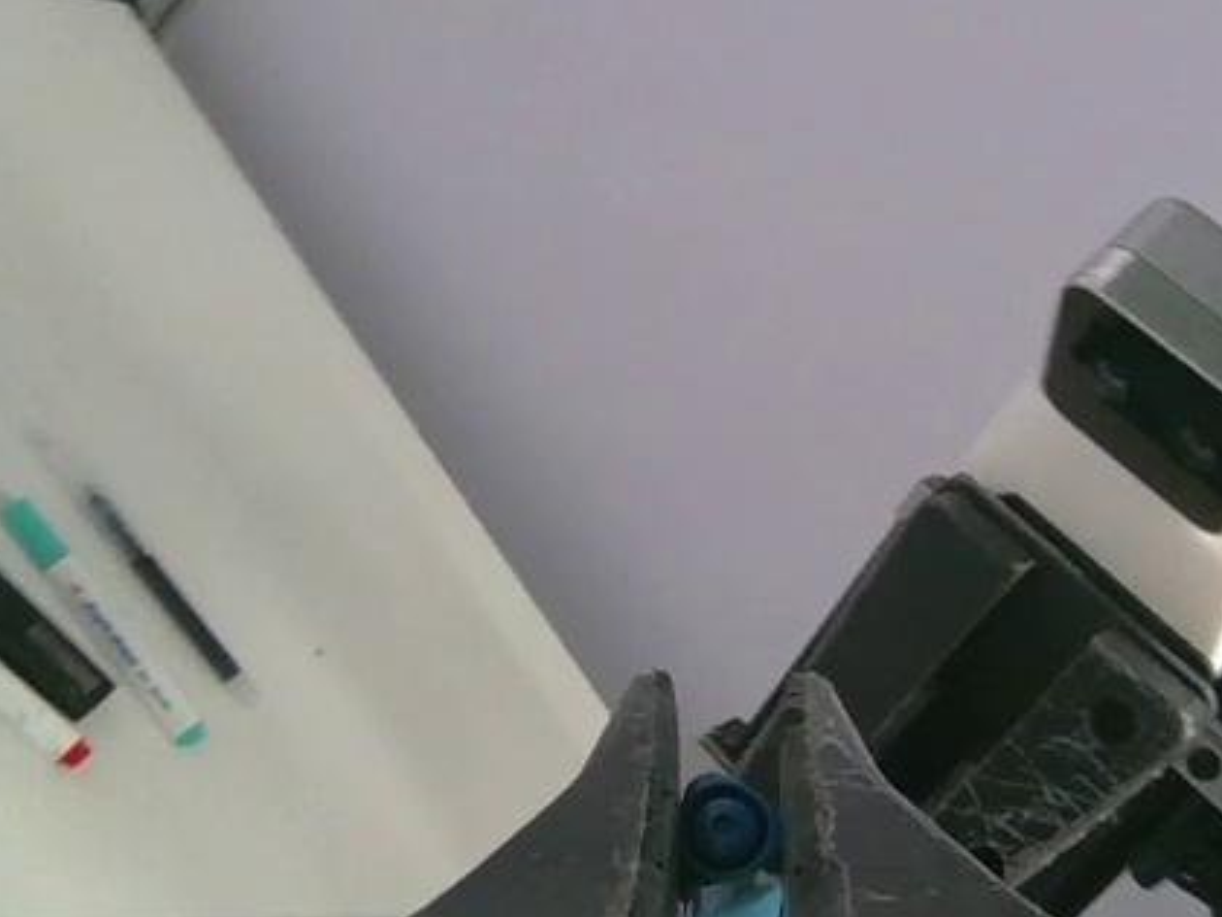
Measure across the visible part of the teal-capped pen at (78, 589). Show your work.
True span ≈ 12.4 cm
Endpoints: (8, 500), (196, 740)
Span in pixels = √((196 − 8)² + (740 − 500)²) = 305 px
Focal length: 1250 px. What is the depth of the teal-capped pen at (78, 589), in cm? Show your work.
Distance = focal length × true span ÷ span in pixels = 1250 × 12.4 ÷ 305 = 50.8 cm
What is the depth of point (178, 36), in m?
0.81
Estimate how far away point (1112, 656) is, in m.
0.20
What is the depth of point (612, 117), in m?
0.73
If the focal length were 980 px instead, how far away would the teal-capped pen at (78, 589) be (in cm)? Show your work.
Distance = focal length × true span ÷ span in pixels = 980 × 12.4 ÷ 305 = 39.8 cm
